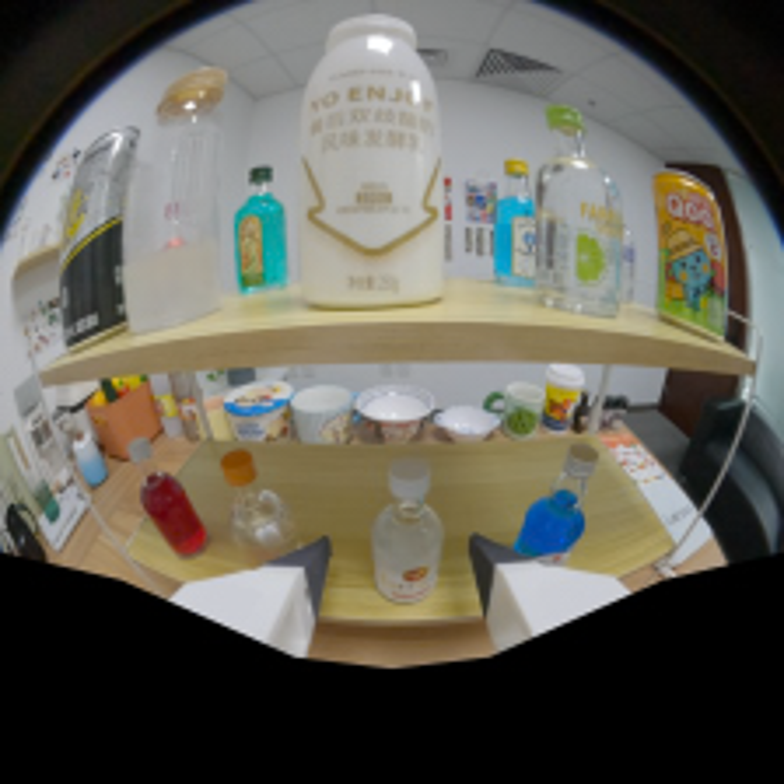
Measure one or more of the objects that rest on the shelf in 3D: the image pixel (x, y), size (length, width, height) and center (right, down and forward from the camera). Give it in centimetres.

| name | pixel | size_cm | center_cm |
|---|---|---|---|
| clear bottle with white cap | [407, 537] | [3.5, 2.5, 9.8] | [0.8, 8.3, 14.4] |
| clear bottle with orange cap | [260, 519] | [3.5, 2.1, 9.8] | [-7.2, 8.2, 15.3] |

